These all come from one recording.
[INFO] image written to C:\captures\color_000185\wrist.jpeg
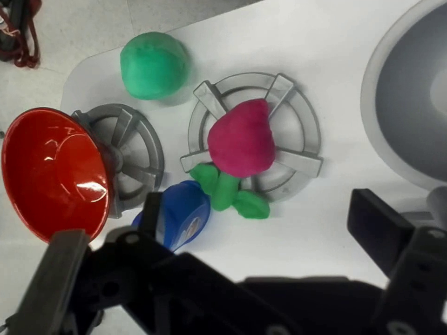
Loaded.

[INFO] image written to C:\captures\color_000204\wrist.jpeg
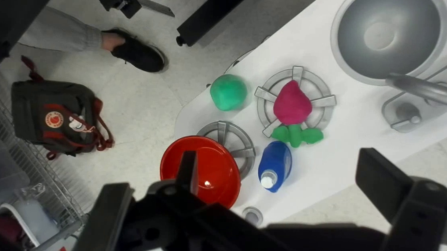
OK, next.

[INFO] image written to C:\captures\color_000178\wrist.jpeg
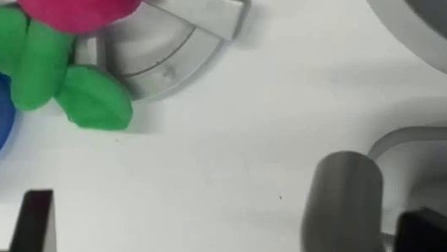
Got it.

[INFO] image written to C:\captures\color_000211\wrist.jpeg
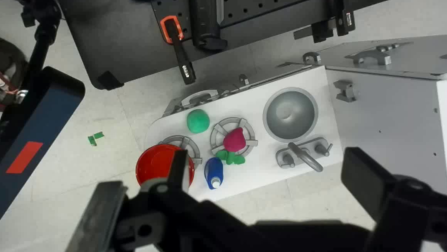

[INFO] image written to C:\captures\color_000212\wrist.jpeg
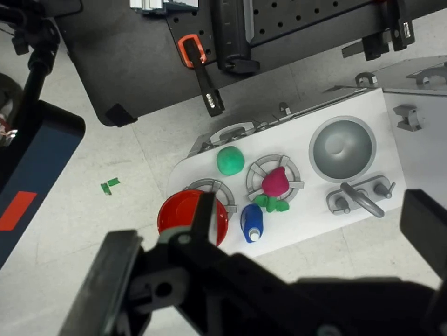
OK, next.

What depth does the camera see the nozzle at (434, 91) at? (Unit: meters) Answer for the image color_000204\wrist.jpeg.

0.358 m.

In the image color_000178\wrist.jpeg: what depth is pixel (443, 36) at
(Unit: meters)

0.271 m.

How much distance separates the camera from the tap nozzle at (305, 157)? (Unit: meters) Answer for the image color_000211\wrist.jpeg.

0.758 m.

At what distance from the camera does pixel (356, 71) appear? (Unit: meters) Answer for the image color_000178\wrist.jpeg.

0.300 m.

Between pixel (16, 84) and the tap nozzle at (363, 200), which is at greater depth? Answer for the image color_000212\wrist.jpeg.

Pixel (16, 84).

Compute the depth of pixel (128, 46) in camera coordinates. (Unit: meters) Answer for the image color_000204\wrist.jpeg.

1.044 m.

